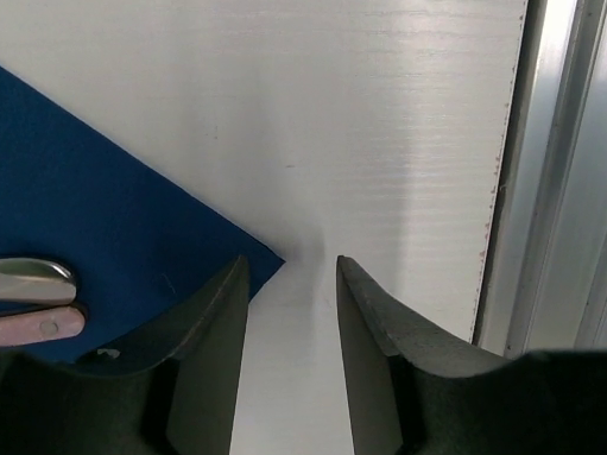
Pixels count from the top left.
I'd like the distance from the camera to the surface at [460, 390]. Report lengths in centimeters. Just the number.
4.2
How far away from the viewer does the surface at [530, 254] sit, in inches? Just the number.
7.2
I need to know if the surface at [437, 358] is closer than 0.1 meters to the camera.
Yes.
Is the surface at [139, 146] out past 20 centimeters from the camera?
No.
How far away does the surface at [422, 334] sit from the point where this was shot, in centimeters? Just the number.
8.5
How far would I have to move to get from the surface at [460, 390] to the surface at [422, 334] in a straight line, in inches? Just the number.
1.7
